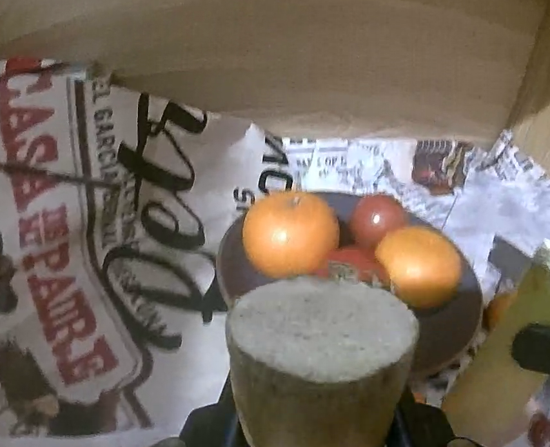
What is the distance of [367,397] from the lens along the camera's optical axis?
0.062 meters

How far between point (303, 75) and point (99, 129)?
0.218m

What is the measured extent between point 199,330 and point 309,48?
0.927 feet

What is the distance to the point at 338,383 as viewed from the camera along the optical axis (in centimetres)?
5.9

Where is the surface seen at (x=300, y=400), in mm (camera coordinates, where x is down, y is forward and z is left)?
(29, 61, -4)

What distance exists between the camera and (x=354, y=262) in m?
0.231

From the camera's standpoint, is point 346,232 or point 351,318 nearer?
point 351,318

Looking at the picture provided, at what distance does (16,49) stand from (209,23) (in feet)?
0.584

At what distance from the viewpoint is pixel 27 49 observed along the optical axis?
27.7 cm

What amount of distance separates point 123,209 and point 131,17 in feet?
0.562

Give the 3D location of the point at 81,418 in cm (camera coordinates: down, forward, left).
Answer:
(10.2, 18.0, 11.0)

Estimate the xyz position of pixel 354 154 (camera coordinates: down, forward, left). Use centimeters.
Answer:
(-8.0, 44.0, -8.9)

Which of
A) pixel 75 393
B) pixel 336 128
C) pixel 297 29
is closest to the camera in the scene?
pixel 75 393

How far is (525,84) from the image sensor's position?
1.441 feet

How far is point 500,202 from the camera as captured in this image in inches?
17.52

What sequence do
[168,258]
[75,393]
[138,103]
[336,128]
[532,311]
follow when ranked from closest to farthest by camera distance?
[532,311] < [75,393] < [138,103] < [168,258] < [336,128]

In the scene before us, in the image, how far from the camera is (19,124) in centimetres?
20.7

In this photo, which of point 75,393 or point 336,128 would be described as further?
point 336,128

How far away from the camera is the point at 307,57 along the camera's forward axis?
0.371 m

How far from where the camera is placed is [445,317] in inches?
10.01

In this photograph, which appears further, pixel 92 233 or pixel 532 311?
pixel 92 233

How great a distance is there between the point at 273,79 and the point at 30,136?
237mm

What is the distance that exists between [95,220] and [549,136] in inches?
20.24
